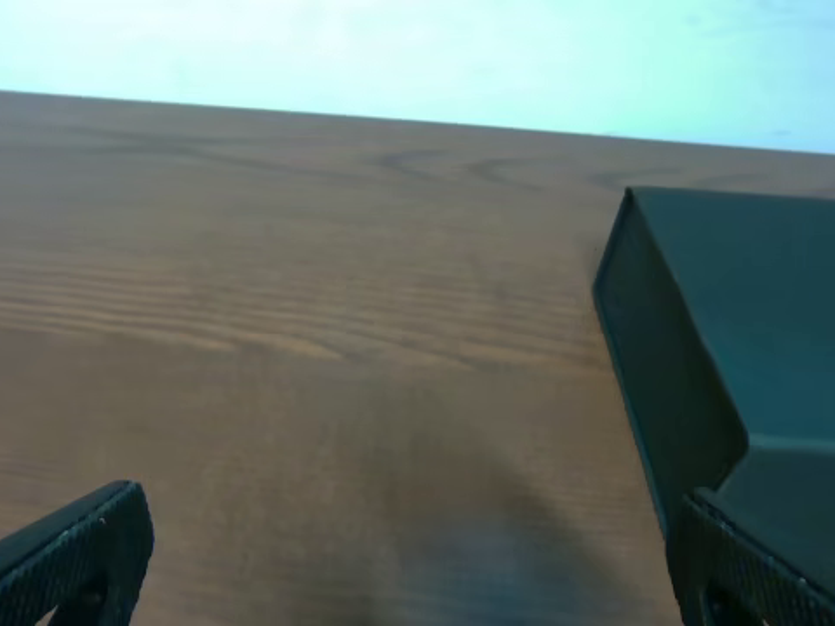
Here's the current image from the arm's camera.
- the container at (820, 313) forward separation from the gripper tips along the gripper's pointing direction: 6 in
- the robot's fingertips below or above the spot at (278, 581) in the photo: above
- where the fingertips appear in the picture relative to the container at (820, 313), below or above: below
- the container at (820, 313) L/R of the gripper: right
